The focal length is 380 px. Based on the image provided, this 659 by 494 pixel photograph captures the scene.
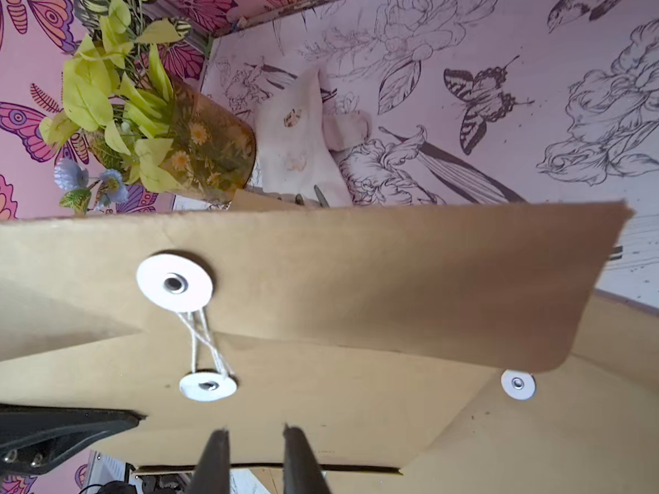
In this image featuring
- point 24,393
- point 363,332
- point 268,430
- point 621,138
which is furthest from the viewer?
point 621,138

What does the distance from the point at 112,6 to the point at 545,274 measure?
497 mm

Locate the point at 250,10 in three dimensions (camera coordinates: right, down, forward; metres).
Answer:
(-0.147, -0.402, 0.661)

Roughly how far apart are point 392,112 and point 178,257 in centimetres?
40.9

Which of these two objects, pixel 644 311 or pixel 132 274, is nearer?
pixel 132 274

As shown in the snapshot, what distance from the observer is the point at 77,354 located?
13.9cm

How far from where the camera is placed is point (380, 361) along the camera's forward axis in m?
0.169

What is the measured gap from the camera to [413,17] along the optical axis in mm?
474

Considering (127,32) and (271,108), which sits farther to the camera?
(271,108)

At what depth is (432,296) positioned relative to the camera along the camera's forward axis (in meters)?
0.120

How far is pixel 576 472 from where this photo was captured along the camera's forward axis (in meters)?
0.335

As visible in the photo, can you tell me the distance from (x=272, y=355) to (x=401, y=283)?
0.067 metres

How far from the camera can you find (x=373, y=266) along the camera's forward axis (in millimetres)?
115

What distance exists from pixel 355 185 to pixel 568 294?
0.371m

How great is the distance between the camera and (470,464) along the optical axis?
1.225ft

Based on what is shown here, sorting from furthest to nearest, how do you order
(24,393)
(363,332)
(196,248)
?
(24,393) > (363,332) > (196,248)

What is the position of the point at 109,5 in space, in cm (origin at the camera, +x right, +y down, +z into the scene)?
(-26.2, -27.0, 39.9)

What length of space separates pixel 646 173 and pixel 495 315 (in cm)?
29.6

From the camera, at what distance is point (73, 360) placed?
0.463 ft

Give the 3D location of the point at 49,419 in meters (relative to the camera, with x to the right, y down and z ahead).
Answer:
(-0.135, 0.078, 0.160)

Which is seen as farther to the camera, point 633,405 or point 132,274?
point 633,405

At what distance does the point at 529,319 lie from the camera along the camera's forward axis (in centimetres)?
12.6

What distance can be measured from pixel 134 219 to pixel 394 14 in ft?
1.595
